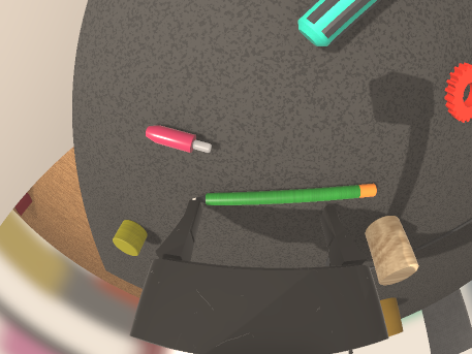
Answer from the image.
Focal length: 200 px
### Where's the screwdriver relative to the claw, left or right?
Right.

### Where's the cylinder seen at (x=130, y=237) relative to the claw, left or right?
Left.

### Where's the cylinder seen at (x=390, y=250) relative to the claw, left or right?
Right.

### Where's the gear relative to the claw, left or right?
Right.

### Where's the plug relative to the claw, left or right?
Left.

### Where's the pen relative to the claw, left or right?
Right.

